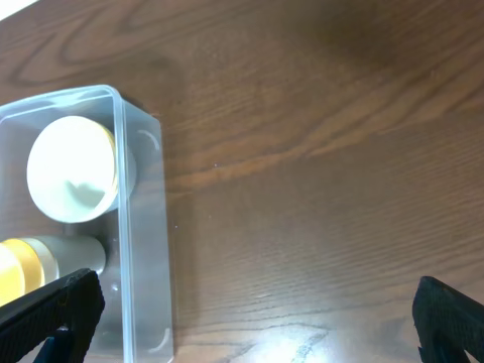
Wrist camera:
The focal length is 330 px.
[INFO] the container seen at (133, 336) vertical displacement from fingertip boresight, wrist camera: 18.1 cm down
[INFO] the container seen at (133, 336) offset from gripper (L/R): 11.0 cm to the left
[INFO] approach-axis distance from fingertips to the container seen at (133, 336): 13.8 cm
